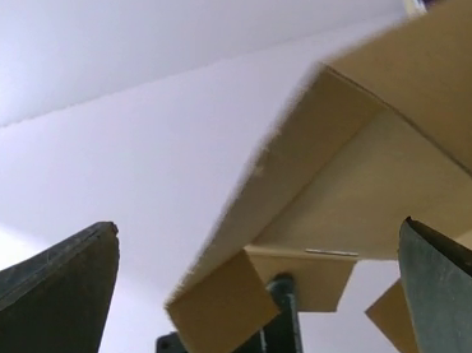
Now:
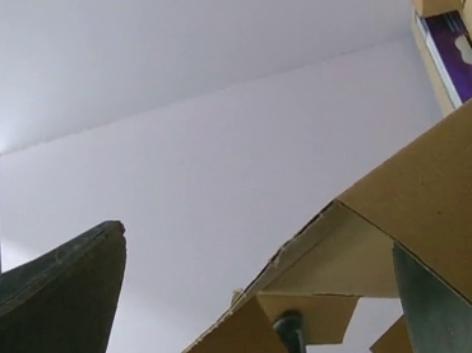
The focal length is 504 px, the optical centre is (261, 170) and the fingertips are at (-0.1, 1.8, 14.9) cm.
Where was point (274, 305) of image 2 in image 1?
[266, 266]
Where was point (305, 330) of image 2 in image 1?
[298, 296]
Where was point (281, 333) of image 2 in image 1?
[273, 295]
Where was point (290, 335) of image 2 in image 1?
[282, 299]
